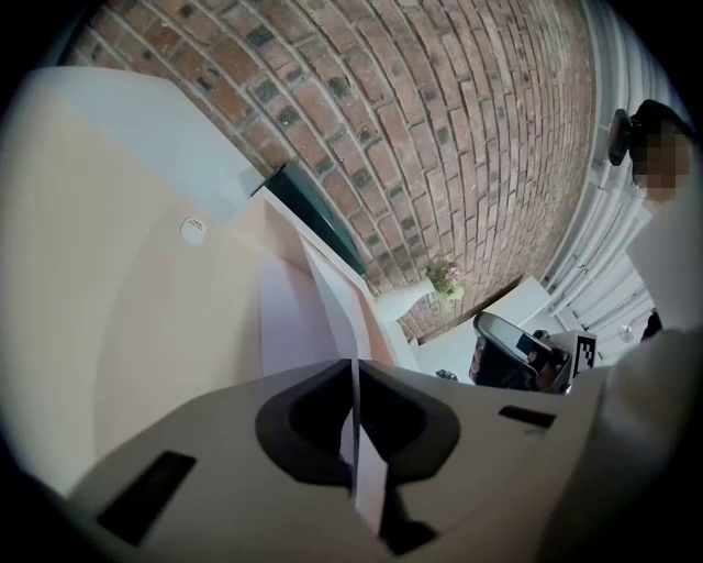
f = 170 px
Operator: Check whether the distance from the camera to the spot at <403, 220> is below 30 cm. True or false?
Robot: False
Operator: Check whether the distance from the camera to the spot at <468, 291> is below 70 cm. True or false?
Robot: False
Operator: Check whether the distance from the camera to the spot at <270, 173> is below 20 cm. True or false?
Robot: False
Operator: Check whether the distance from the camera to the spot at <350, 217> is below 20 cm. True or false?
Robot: False
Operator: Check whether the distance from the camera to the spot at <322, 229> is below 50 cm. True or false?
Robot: True
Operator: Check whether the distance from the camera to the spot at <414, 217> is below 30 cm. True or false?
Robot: False
